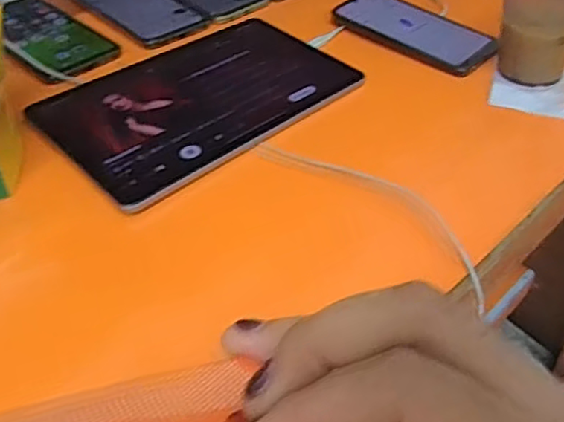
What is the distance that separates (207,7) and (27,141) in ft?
0.84

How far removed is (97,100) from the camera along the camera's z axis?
0.51 meters

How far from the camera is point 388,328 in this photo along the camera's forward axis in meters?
0.14

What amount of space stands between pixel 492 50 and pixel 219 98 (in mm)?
270

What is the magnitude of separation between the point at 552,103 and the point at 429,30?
15.3cm

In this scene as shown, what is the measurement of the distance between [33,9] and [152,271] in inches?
14.80

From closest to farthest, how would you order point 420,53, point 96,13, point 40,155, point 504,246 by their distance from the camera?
point 504,246 → point 40,155 → point 420,53 → point 96,13

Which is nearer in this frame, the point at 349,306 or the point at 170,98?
the point at 349,306

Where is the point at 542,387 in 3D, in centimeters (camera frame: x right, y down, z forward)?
(6.3, 4.2, 13.9)

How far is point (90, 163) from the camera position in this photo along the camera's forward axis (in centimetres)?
45.0

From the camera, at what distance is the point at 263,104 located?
1.631ft

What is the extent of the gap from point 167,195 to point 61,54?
222mm

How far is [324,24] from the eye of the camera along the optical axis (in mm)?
595

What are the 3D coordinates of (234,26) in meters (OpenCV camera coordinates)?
(-0.051, -0.198, 0.610)

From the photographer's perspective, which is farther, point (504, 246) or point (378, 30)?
point (378, 30)

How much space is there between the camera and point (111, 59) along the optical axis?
0.56 m

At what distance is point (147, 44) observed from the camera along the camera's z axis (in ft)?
1.92

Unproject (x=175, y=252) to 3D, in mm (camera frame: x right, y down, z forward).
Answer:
(-72, 27, 426)

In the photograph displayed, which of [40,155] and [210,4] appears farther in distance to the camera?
[210,4]

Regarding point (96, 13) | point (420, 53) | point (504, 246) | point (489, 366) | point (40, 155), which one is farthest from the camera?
point (96, 13)

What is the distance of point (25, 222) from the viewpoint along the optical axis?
17.11 inches

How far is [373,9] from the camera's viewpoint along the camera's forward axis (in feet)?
1.98
